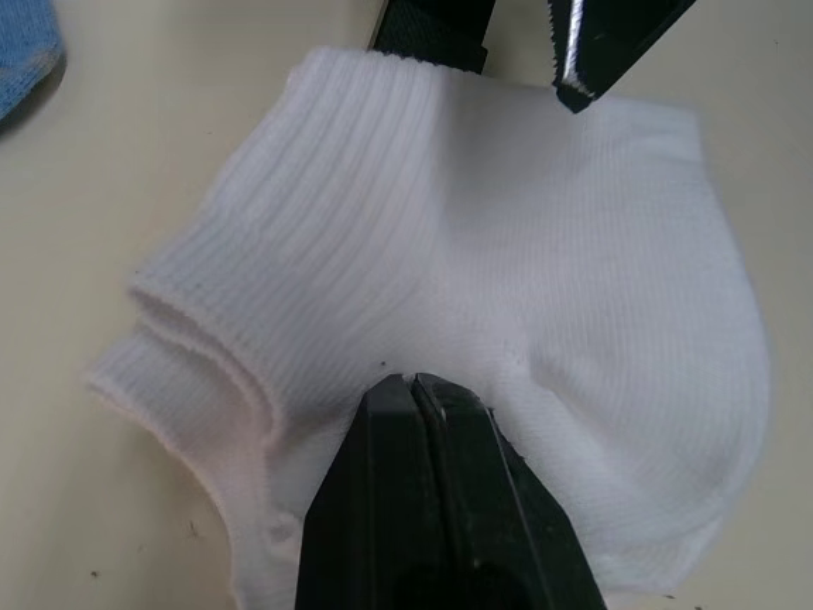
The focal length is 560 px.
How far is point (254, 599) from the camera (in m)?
0.087
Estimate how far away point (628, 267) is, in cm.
10.2
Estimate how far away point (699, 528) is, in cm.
8.8
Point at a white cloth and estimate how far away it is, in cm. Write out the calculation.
Pixel: (419, 218)
Opposite edges: (95, 387), (745, 277)
Span in the image = √((745 - 95)² + (387 - 277)²) = 659 px
True span ≈ 12.4 cm
Depth = focal length × true span / span in the image = 560 × 12.4 / 659 = 10.5 cm
